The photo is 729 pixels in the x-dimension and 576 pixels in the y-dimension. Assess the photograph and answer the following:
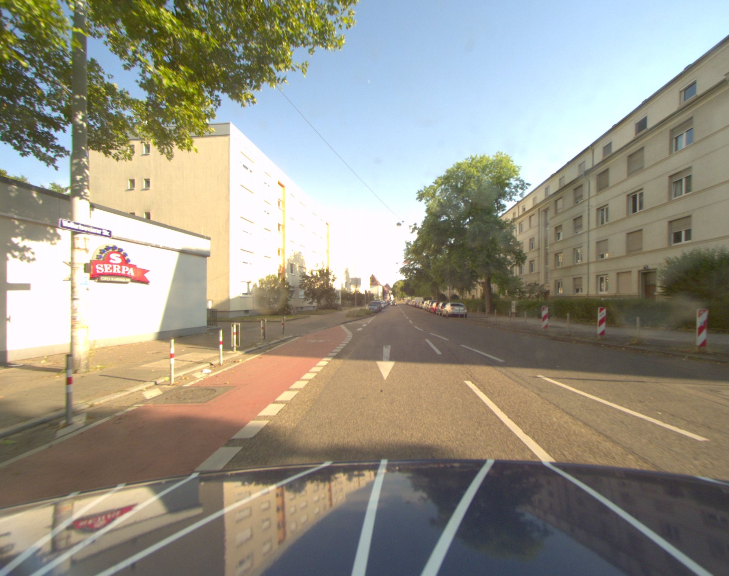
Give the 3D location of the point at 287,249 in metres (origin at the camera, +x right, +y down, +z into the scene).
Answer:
(-8.71, -4.35, 37.18)

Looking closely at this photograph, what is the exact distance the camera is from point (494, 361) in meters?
8.10

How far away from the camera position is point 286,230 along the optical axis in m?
36.9

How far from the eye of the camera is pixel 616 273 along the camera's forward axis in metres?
24.6

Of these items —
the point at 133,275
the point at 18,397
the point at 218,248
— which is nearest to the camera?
the point at 18,397

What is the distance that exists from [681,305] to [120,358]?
21.5 metres

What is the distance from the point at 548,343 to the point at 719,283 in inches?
359

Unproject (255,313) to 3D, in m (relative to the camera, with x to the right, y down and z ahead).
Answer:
(-10.05, 2.41, 29.86)

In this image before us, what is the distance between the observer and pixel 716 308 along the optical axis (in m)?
11.9

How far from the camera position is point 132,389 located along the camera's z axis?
6568 mm

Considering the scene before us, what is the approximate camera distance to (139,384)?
686 cm

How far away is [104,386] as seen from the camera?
6.71m

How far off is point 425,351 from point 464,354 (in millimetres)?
1384

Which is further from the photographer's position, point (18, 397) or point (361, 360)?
point (361, 360)

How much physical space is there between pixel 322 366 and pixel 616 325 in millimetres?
16299

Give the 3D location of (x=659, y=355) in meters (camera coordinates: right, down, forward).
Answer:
(8.25, 1.90, 8.17)

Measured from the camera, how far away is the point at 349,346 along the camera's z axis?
11926 millimetres

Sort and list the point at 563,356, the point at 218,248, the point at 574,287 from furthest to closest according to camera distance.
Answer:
the point at 574,287 > the point at 218,248 > the point at 563,356

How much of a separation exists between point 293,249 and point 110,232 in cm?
2892

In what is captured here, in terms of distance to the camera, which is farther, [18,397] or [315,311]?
[315,311]

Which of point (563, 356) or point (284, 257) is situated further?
point (284, 257)

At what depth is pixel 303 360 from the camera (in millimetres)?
9458

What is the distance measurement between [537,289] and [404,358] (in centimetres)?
3061
